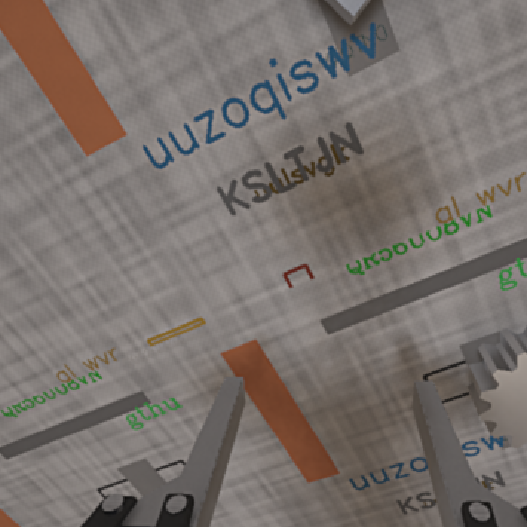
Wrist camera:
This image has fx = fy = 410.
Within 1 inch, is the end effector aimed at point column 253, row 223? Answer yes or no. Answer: no
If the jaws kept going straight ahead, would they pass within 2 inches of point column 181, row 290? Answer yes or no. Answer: no
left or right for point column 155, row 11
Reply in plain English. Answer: Left!
